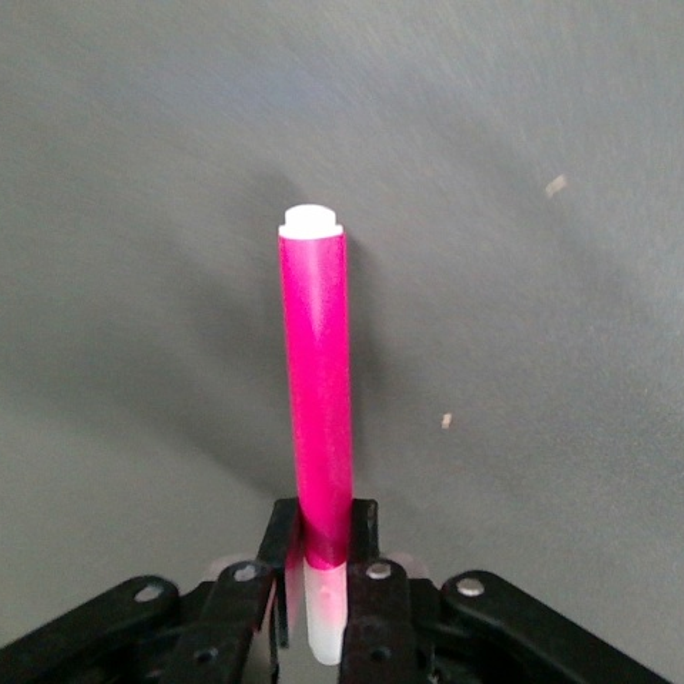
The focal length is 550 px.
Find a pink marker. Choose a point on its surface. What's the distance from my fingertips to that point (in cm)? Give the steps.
Where the fingertips would meet: at (327, 556), depth ≈ 16.4 cm
Pink marker: at (311, 238), depth ≈ 12.2 cm
Ahead = object depth − fingertip depth = 12.2 − 16.4 = -4.2 cm
Right of the fingertips ≈ -0.1 cm
Down from the fingertips ≈ -8.6 cm
Total distance = √(ahead² + right² + down²) = √((-4.2)² + (-0.1)² + (-8.6)²) = 9.6 cm
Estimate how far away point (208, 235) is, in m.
0.159
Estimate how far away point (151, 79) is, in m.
0.146
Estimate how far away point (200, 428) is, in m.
0.181
